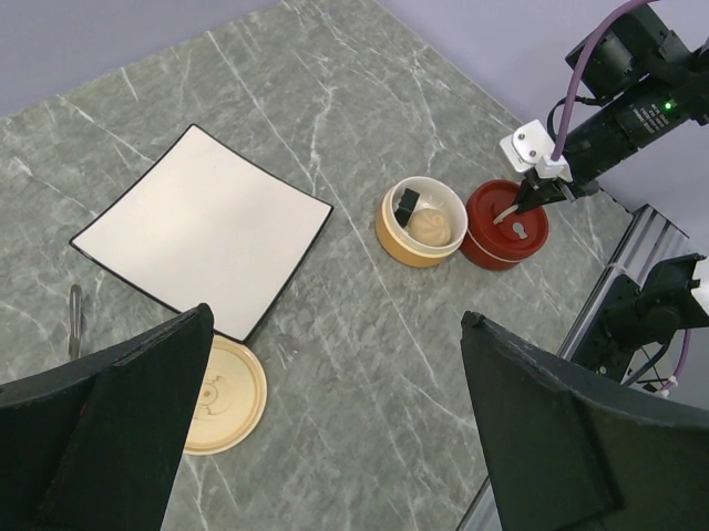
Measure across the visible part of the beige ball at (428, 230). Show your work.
Actual span ≈ 5.0 cm
Opposite edges: (428, 208), (428, 245)
Apparent span = 245 - 208 = 37 px
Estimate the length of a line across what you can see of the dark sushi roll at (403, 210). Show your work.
Actual span ≈ 4.5 cm
Opposite edges: (398, 222), (412, 191)
Apparent span = sqrt((412 - 398)^2 + (222 - 191)^2) = 34 px
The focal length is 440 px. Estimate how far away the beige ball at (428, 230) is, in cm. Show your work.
Depth = focal length * actual span / apparent span = 440 * 5.0 / 37 = 59.5 cm
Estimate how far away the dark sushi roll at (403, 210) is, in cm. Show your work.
Depth = focal length * actual span / apparent span = 440 * 4.5 / 34 = 58.2 cm
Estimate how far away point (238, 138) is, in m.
0.59
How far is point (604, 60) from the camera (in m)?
0.40
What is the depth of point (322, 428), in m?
0.46
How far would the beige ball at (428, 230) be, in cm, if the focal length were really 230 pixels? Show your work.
Depth = focal length * actual span / apparent span = 230 * 5.0 / 37 = 31.1 cm
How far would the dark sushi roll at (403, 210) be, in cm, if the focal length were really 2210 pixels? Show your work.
Depth = focal length * actual span / apparent span = 2210 * 4.5 / 34 = 292.5 cm
